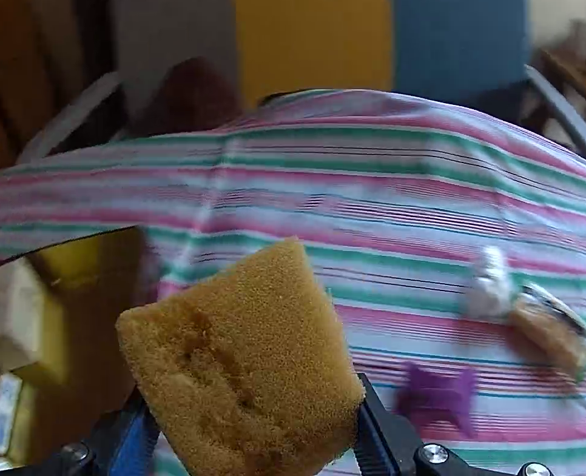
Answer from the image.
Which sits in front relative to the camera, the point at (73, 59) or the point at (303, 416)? The point at (303, 416).
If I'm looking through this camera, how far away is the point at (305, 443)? 0.092 meters.
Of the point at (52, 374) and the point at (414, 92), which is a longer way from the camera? The point at (414, 92).
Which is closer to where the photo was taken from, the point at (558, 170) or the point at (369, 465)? The point at (369, 465).
